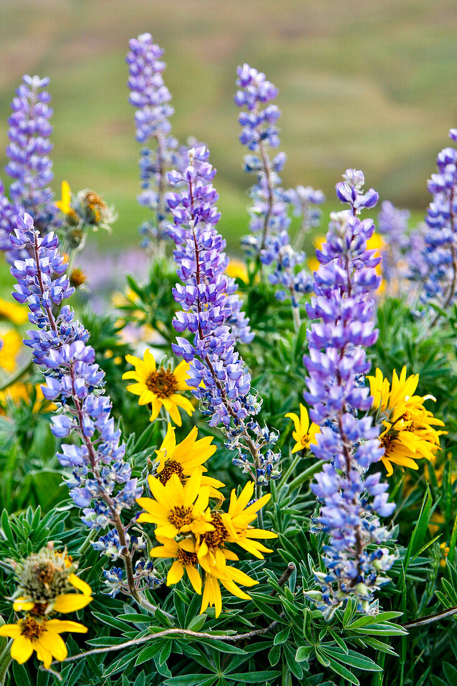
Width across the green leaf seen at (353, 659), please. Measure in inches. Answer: 0.3
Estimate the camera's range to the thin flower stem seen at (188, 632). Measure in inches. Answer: 18.7
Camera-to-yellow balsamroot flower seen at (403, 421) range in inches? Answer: 21.4
